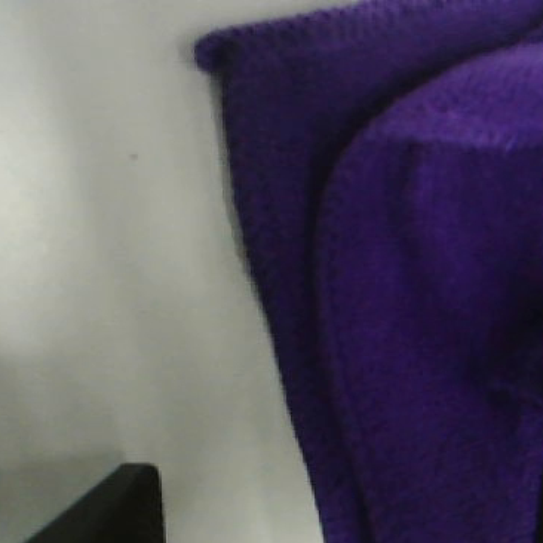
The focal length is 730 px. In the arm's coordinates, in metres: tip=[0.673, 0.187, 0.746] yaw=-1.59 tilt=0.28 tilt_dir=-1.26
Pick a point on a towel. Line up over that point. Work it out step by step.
Towel: pixel (515, 328)
Where the gripper would land: (327, 477)
Offset right in the image: about 0.036 m
Offset up in the image: about 0.027 m
Image right, in the arm's axes = (cos(yaw), sin(yaw)) = (cos(-1.59), sin(-1.59)) = (-0.019, -1.000)
Image up, in the arm's axes = (-sin(yaw), cos(yaw)) = (1.000, -0.019)
Move = offset right * image right + offset up * image up = 0.036 * (-0.019, -1.000) + 0.027 * (1.000, -0.019) = (0.026, -0.037) m
New position = tip + move = (0.673, 0.187) + (0.026, -0.037) = (0.699, 0.150) m
Distance to move = sqrt(0.026^2 + (-0.037)^2) = 0.045 m
Lined up before the move (within 0.02 m)? 0.045 >= 0.02, so no
